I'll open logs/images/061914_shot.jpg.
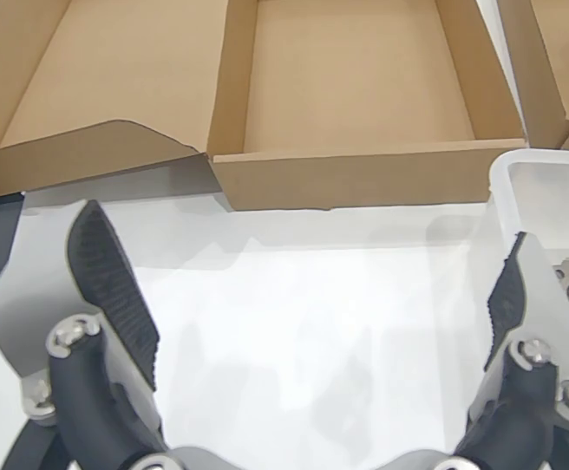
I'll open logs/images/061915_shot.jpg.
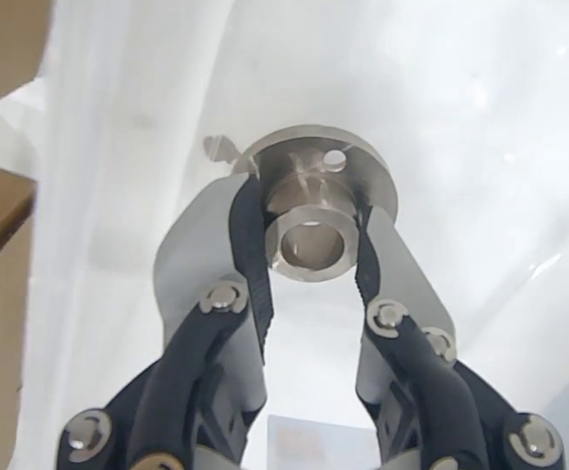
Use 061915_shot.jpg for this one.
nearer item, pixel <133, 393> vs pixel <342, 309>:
Pixel <133, 393>
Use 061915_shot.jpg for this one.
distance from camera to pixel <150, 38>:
12.9 centimetres
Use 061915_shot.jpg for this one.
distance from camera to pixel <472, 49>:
13.7 centimetres
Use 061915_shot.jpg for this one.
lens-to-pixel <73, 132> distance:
14.4 centimetres
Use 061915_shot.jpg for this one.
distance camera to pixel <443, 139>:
15.7 centimetres
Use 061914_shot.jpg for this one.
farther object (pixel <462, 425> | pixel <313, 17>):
Pixel <313, 17>
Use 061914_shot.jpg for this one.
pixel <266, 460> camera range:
24.8 centimetres
